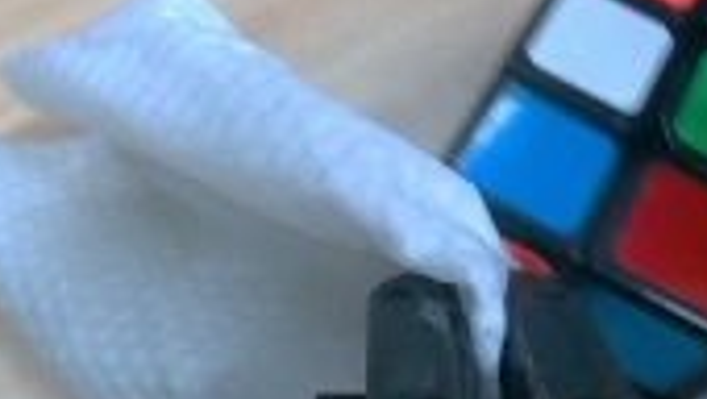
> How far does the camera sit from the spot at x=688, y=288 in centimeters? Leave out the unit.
9.6
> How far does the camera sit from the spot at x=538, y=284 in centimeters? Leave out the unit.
9.2
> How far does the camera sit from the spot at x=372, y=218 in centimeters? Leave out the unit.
8.4
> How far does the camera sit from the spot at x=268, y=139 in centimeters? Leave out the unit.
9.2
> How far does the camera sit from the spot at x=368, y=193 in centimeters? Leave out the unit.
8.5
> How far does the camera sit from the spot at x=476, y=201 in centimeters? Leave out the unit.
8.8
